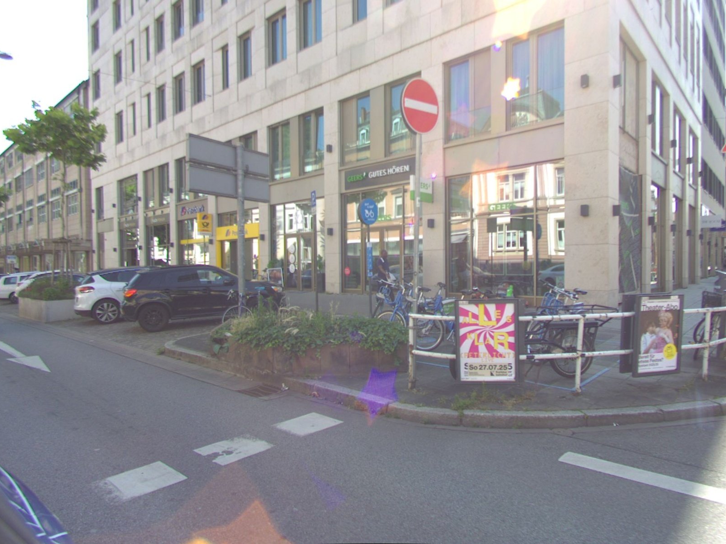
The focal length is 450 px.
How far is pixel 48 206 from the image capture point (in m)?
47.5

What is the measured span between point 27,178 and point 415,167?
204 feet

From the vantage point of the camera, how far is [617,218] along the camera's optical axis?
38.8ft

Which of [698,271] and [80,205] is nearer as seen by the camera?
[698,271]

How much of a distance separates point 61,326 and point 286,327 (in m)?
11.1

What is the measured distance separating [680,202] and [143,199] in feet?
105

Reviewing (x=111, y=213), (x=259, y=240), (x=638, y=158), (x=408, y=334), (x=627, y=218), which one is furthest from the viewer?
(x=111, y=213)

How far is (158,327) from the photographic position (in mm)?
11631

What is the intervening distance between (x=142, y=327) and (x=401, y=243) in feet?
28.4

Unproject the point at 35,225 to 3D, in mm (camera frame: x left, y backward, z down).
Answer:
(36110, -51438, -4971)

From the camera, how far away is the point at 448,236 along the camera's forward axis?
48.8 ft

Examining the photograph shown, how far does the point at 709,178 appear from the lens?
33477mm

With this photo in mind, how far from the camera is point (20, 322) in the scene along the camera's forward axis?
15990mm

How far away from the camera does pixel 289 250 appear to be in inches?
818

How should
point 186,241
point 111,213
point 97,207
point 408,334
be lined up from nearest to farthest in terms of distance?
point 408,334, point 186,241, point 111,213, point 97,207

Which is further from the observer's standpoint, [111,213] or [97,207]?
[97,207]

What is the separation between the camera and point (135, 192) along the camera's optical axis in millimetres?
33200

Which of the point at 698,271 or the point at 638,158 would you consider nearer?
the point at 638,158

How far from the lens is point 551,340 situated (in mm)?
5494

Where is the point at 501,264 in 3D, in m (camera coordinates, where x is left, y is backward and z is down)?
(-12.05, -39.05, -0.65)

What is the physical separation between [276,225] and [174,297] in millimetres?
10177

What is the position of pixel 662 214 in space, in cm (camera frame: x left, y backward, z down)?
(-1187, -1747, -222)

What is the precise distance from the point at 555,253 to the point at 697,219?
41.2 feet
